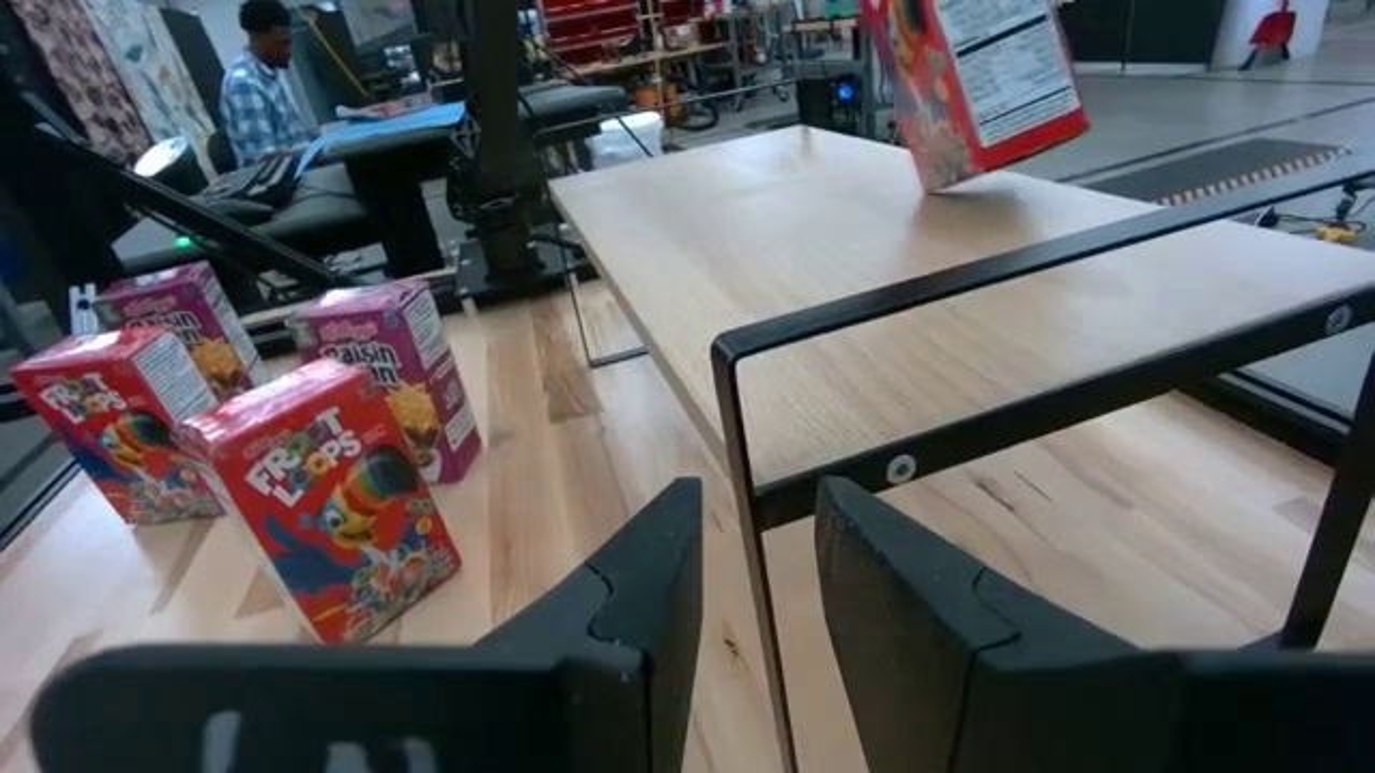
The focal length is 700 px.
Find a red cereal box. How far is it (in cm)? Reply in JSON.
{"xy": [297, 449], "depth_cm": 29.3}
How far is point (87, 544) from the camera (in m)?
0.449
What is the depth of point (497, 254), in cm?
74.6
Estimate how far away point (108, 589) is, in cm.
40.1
